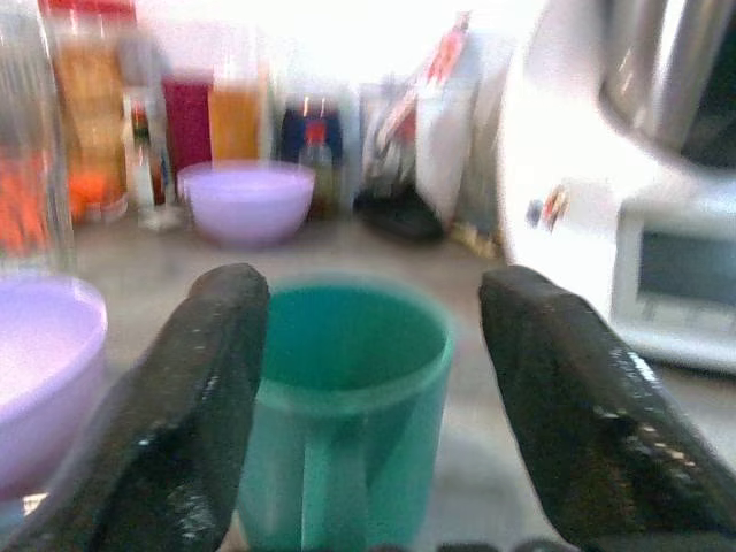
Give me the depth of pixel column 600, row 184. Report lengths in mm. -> 324mm.
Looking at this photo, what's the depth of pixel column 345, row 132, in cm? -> 57.6cm.
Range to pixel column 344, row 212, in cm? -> 59.7cm.
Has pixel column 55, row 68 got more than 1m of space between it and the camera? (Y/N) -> N.
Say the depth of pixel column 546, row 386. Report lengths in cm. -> 7.0cm.
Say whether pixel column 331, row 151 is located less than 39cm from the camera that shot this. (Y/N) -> N.
